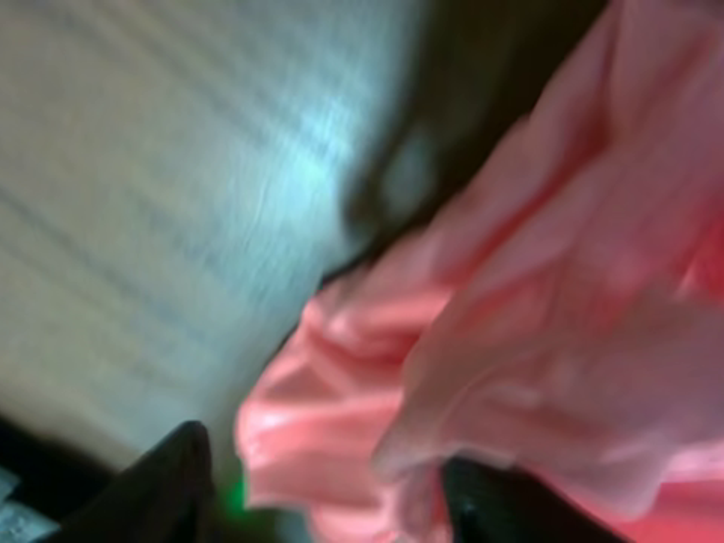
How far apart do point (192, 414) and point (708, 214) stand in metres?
0.172

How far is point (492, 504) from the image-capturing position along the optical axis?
7.0 centimetres

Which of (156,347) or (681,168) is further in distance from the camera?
(156,347)

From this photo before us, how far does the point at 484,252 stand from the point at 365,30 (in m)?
0.052

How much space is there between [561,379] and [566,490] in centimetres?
1.9

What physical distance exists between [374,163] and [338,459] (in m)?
0.080

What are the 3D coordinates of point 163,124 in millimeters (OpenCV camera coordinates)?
(-50, -37, 120)

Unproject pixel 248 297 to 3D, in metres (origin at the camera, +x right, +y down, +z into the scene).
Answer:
(-0.035, 0.008, 0.146)

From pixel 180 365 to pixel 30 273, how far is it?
2.39 inches

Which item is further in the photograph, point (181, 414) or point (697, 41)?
point (181, 414)

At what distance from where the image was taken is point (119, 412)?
196mm

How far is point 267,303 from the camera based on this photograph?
145mm

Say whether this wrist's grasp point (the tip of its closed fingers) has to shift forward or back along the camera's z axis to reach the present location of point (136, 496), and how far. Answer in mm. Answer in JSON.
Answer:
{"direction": "back", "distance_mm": 33}

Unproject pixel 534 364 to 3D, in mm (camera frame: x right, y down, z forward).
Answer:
(29, 16, 86)

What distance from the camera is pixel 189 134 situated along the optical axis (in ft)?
0.394

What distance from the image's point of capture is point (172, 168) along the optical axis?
12.7cm

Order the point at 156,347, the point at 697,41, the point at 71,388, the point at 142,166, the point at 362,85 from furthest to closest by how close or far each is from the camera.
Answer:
1. the point at 71,388
2. the point at 156,347
3. the point at 142,166
4. the point at 362,85
5. the point at 697,41

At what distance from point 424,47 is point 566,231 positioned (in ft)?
0.149

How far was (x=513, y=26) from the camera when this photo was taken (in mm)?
94

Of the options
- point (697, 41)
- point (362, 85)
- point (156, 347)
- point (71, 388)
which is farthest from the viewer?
point (71, 388)

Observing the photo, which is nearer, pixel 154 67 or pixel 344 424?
pixel 154 67

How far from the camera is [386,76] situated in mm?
103

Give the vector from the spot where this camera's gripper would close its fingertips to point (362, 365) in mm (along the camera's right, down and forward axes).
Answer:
(8, -10, 32)

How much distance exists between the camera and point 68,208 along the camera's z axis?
5.58 inches

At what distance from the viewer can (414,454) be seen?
8.7cm

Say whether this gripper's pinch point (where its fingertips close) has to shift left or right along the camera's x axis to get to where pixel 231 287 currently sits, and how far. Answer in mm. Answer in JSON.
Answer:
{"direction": "left", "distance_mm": 31}

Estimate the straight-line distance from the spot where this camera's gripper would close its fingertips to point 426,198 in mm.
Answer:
60
